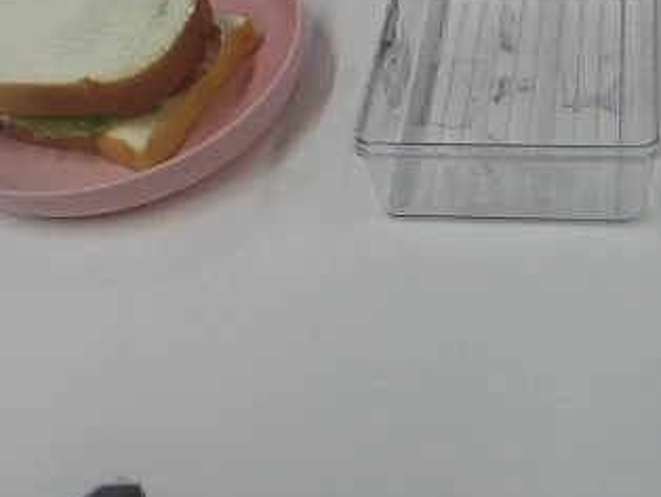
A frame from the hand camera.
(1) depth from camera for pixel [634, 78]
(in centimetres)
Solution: 52.6 centimetres
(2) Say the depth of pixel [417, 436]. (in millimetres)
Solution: 411 millimetres
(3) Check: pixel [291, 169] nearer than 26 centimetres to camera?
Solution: nope
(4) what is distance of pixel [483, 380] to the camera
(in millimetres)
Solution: 423 millimetres
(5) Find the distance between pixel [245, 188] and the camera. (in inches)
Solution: 20.6 inches
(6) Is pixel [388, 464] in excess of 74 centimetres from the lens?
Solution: nope
